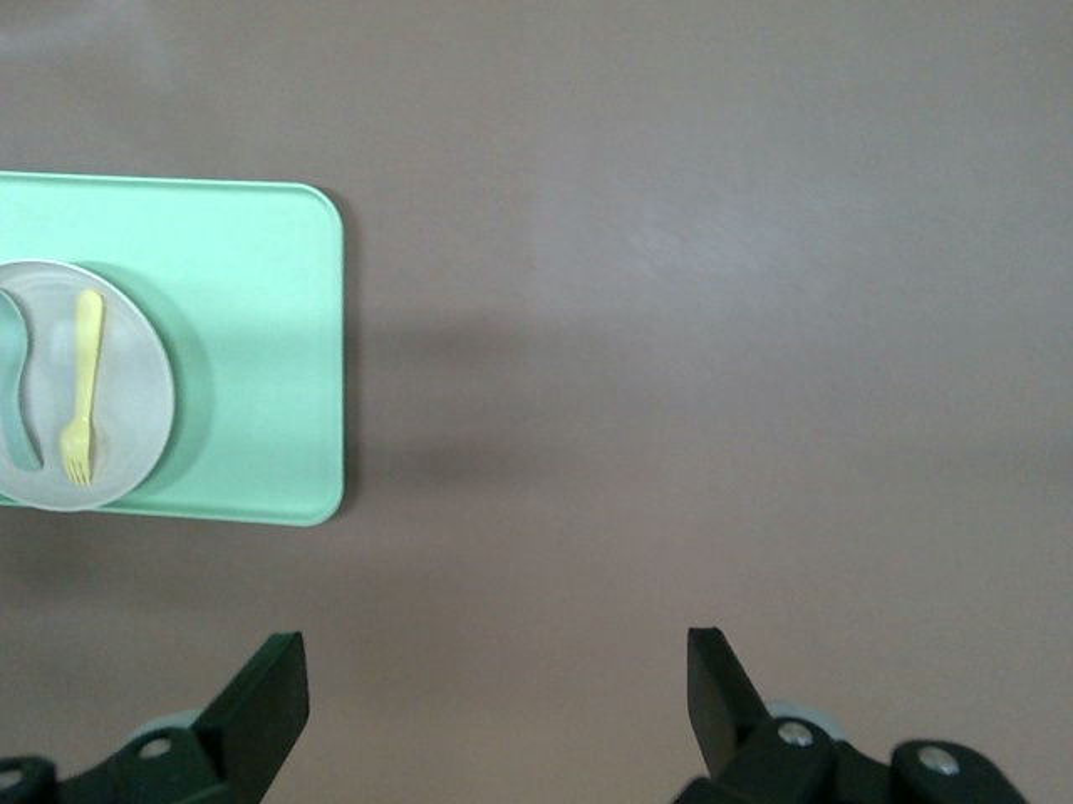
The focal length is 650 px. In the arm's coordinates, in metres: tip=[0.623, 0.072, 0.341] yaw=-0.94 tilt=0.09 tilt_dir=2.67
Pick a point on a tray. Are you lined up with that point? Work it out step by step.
Tray: pixel (228, 263)
Spot straight below the gripper: (558, 411)
Error right in the image ~ -0.252 m
Error up in the image ~ 0.117 m
Image right, in the arm's axes = (cos(yaw), sin(yaw)) = (cos(-0.94), sin(-0.94)) = (0.590, -0.808)
Image up, in the arm's axes = (-sin(yaw), cos(yaw)) = (0.808, 0.590)
Move = error right * image right + error up * image up = -0.252 * (0.590, -0.808) + 0.117 * (0.808, 0.590) = (-0.054, 0.273) m
New position = tip + move = (0.623, 0.072) + (-0.054, 0.273) = (0.569, 0.345) m
Distance to move = sqrt((-0.054)**2 + 0.273**2) = 0.278 m
Lined up (within 0.02 m)? 0.278 >= 0.02, so no
